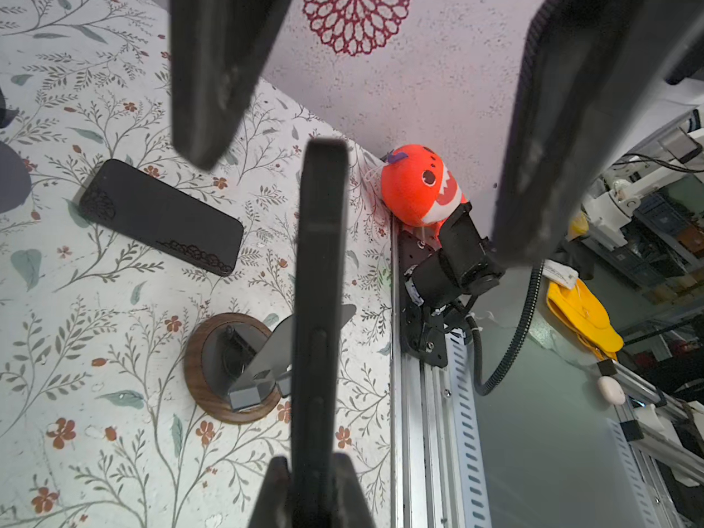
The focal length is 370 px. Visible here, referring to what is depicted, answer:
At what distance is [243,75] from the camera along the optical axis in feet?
0.287

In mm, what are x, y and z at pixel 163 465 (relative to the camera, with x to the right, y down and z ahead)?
(-135, 134, 253)

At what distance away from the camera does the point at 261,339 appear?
0.328 m

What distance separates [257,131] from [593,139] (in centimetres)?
50.7

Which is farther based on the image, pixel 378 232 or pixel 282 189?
pixel 378 232

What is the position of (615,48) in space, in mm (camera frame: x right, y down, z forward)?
(40, -31, 62)

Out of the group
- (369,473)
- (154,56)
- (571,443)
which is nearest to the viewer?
(369,473)

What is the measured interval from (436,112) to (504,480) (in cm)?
54.3

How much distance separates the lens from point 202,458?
0.271 m

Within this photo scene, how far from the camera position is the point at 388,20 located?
0.595 m

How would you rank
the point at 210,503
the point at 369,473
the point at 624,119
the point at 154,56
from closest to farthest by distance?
the point at 624,119 → the point at 210,503 → the point at 369,473 → the point at 154,56

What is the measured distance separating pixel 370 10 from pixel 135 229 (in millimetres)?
486

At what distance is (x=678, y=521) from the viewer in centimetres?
66.4

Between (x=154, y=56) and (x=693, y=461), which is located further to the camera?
(x=693, y=461)

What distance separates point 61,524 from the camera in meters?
0.207

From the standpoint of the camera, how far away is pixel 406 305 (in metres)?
0.499

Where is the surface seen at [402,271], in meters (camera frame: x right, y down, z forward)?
(0.066, 0.010, 0.542)

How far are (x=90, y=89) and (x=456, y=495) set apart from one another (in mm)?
562

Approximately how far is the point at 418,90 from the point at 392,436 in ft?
1.739

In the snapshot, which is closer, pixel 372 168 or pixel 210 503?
pixel 210 503

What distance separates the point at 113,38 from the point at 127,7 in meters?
0.082

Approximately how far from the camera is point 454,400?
0.474 meters

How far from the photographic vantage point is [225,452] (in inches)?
11.16
